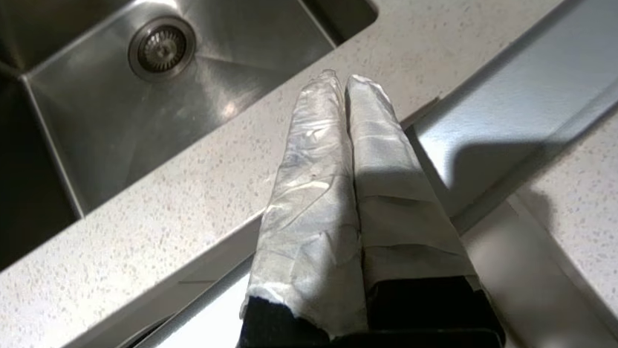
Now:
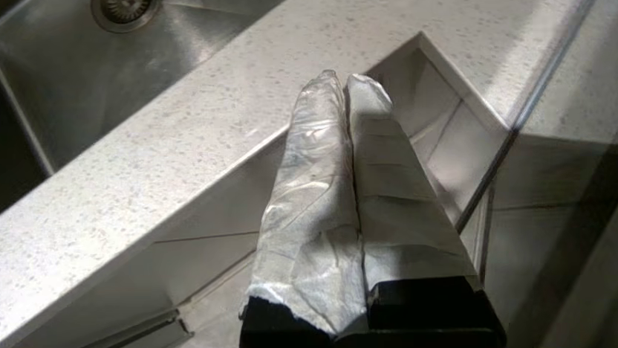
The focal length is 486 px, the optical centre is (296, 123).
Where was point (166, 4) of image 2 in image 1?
[198, 57]
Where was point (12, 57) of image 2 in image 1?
[52, 99]
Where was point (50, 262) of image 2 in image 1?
[82, 295]
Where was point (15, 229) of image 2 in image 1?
[52, 261]
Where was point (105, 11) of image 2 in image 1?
[141, 60]
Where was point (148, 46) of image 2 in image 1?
[179, 95]
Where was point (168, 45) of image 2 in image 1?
[198, 95]
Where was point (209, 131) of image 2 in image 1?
[239, 179]
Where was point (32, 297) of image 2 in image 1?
[62, 327]
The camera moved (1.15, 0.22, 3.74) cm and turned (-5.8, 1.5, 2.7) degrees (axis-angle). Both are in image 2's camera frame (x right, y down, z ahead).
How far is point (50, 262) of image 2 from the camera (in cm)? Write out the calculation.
Match in image 1: (82, 295)
Lens distortion: small
With the camera's turn undone = (82, 295) rotated by (5.8, -1.5, -2.7) degrees = (81, 253)
Shift in x = 81 - 50 = 31 px
Pixels from centre = 81 - 296 = -215 px
Depth = (focal length × move right - pixels from centre × move ahead) / shift = (486 × 1.15 - (-215) × 3.74) / 31 = (558.9 - (-804.1)) / 31 = 1363 / 31 = 44.0 cm
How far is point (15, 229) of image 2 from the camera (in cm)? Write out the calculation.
Match in image 1: (52, 261)
Lens distortion: small
With the camera's turn undone = (52, 261) rotated by (5.8, -1.5, -2.7) degrees = (48, 222)
Shift in x = 48 - 15 = 33 px
Pixels from centre = 48 - 296 = -248 px
Depth = (focal length × move right - pixels from centre × move ahead) / shift = (486 × 1.15 - (-248) × 3.74) / 33 = (558.9 - (-927.52)) / 33 = 1486.42 / 33 = 45.0 cm
